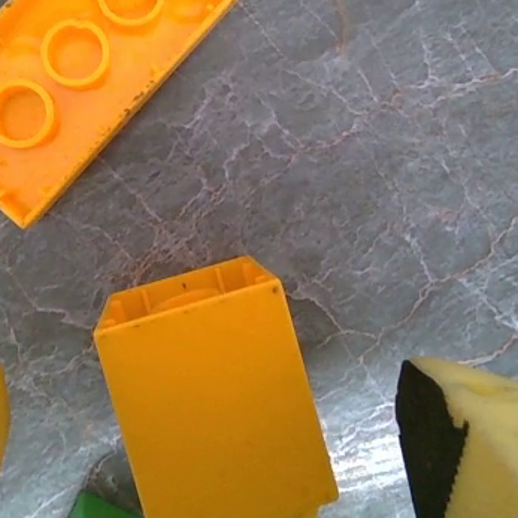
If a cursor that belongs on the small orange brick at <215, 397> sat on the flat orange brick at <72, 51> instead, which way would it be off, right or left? Left.
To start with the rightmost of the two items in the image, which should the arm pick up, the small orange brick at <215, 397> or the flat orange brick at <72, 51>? The small orange brick.
